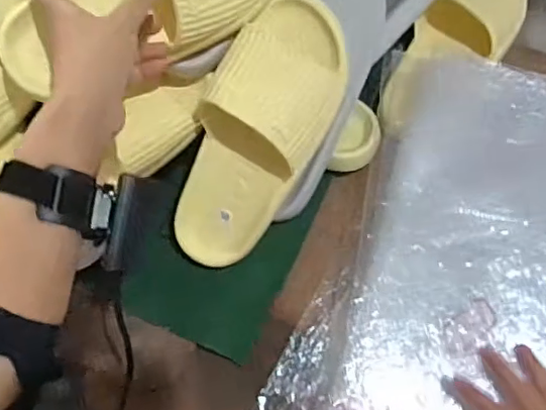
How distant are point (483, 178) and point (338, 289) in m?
0.178

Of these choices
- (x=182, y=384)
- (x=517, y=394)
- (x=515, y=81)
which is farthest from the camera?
(x=515, y=81)

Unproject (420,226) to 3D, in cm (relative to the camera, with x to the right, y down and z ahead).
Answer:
(13.9, 2.2, 53.2)

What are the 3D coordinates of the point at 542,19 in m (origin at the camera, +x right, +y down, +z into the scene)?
(0.302, -0.204, 0.650)

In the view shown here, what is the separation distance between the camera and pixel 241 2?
19.49 inches

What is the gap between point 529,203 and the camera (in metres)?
0.543

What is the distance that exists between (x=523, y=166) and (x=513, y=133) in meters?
0.035

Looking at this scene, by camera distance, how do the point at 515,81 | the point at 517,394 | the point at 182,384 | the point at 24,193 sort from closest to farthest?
the point at 24,193 < the point at 517,394 < the point at 182,384 < the point at 515,81

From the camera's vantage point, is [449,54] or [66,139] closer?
[66,139]

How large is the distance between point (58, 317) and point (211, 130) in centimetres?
22.1

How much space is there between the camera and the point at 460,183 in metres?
0.553

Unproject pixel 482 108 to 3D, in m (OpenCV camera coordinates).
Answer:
(0.209, -0.094, 0.571)

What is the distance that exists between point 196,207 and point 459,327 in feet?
0.868

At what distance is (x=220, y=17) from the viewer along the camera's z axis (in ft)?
1.602

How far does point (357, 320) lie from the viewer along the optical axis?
0.495 meters

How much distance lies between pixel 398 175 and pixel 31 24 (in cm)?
33.5

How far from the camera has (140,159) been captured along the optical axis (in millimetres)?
529

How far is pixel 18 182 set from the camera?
1.186 feet

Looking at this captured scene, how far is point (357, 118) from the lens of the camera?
1.945 feet

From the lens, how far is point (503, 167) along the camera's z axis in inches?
21.94

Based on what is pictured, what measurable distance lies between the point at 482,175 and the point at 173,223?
30.2cm
